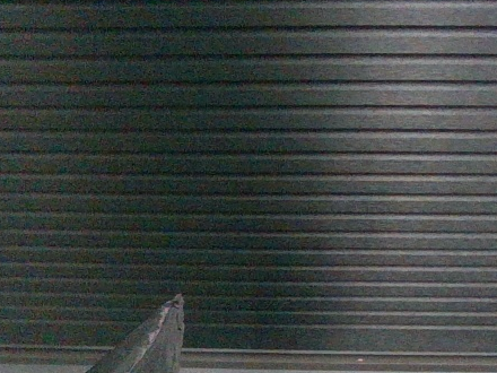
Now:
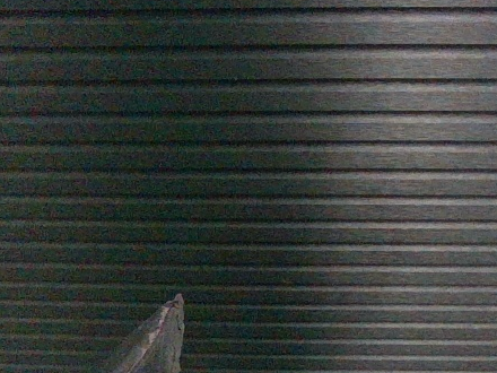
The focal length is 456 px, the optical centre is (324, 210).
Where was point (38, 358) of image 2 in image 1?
[79, 312]
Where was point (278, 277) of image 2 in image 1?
[286, 238]
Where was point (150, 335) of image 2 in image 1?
on the gripper
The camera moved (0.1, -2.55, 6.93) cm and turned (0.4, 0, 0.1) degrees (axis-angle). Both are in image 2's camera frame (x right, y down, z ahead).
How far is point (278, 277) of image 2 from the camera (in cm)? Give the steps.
Same point in image 1: (286, 238)
Lens distortion: small
Corrected for the turn = (286, 238) rotated by (-0.4, 0, -0.1) degrees = (286, 241)
Disparity in y = 241 - 277 = -36 px
Pixels from centre = 241 - 210 = 31 px
Depth = (focal length * move down - pixels from centre * move ahead) / disparity = (456 * (-2.55) - 31 * 6.93) / (-36) = (-1162.8 - 214.83) / (-36) = -1377.63 / (-36) = 38.3 cm
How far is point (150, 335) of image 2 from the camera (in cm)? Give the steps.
Same point in image 1: it moves with the camera, so can't triangulate
Depth ~ 8.5 cm
